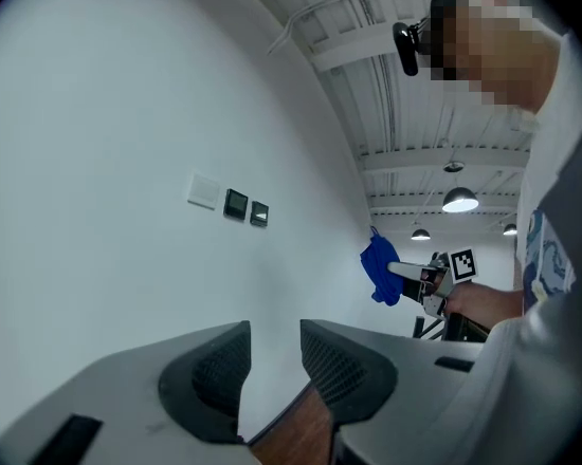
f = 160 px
How far is point (269, 112) from me, looking through this camera? (in centimetres) Answer in a sentence. The camera is 69.4 centimeters from point (269, 112).
How much more remote from the camera is point (177, 310) than point (139, 204)? (in centimetres) Tell me briefly. Around 6.4 centimeters, I think.
How far is point (361, 242) from me, looking through this camera? (in centimetres) Answer in a sentence. The camera is 301.5 centimeters from point (361, 242).
I'd like to know which is nearer the camera: point (405, 233) or point (349, 143). Answer in a sentence. Point (349, 143) is in front.
Along the viewing direction, how far away is point (226, 305)? (in centimetres) Answer in a sentence. Its depth is about 48.1 centimeters.
